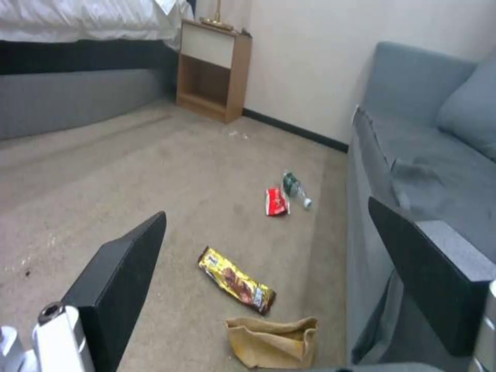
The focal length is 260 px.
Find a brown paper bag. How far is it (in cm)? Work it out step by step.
Pixel: (262, 344)
Endpoints: (230, 343), (315, 343)
Span in the image = 315 - 230 = 85 px
Actual span ≈ 16.8 cm
Depth = focal length × actual span / span in the image = 260 × 16.8 / 85 = 51.4 cm
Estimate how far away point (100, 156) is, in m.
1.005
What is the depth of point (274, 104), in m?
1.915
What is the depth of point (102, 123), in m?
1.272
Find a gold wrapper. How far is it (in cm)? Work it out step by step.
Pixel: (253, 293)
Endpoints: (200, 256), (270, 305)
Span in the image = √((270 - 200)² + (305 - 256)²) = 85 px
Actual span ≈ 20.1 cm
Depth = focal length × actual span / span in the image = 260 × 20.1 / 85 = 61.5 cm
